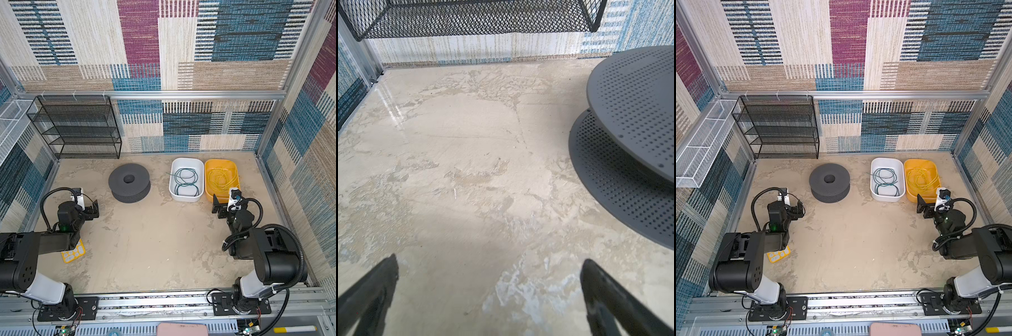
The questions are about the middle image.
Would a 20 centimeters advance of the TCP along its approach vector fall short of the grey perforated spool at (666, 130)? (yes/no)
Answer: no
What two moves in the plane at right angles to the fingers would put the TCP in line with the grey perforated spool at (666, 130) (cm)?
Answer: Translate 13.5 centimeters to the right and 4.4 centimeters up.
